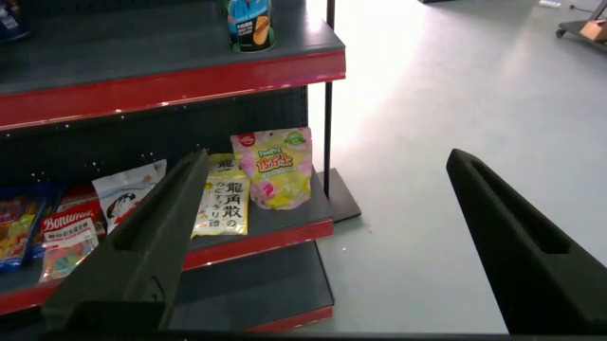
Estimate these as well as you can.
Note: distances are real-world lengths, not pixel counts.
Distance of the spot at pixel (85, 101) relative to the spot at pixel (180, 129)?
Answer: 43 centimeters.
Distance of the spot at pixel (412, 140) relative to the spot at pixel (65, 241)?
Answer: 165 centimeters.
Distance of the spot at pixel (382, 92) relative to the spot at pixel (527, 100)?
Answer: 98 centimeters.
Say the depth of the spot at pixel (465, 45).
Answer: 263 centimeters.
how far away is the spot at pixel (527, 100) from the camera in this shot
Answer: 212 centimeters.
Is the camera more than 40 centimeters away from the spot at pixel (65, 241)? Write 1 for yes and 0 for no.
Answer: 1
